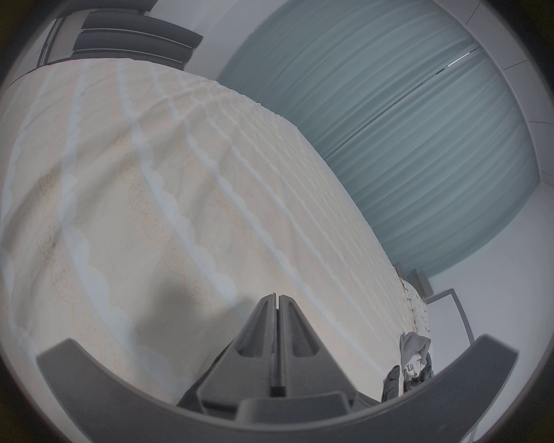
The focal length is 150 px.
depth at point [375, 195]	116.2 centimeters
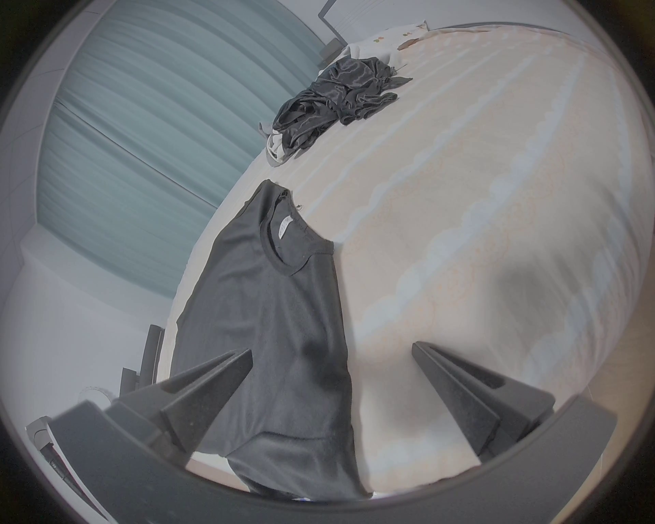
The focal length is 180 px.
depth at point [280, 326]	15.4 centimeters
